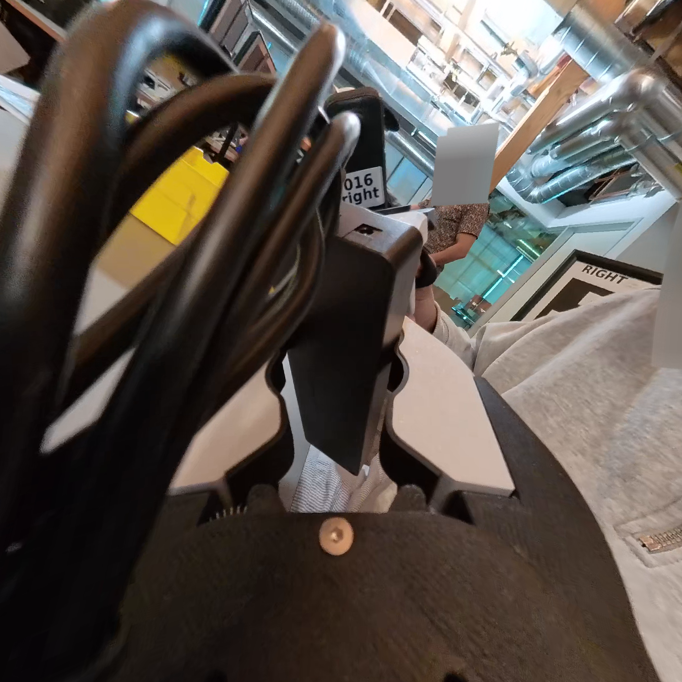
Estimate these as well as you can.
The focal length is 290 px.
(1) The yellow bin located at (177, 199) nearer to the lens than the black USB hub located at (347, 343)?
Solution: Nope
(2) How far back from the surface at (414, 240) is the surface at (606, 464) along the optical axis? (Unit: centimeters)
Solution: By about 11.3 cm.
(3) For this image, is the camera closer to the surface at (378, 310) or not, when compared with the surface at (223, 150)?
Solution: Yep
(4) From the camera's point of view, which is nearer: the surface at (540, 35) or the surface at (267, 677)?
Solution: the surface at (267, 677)
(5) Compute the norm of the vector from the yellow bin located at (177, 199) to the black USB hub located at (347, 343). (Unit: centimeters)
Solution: Best guess: 38.2 cm.
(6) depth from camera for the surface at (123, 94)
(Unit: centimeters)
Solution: It's roughly 3.5 cm from the lens.
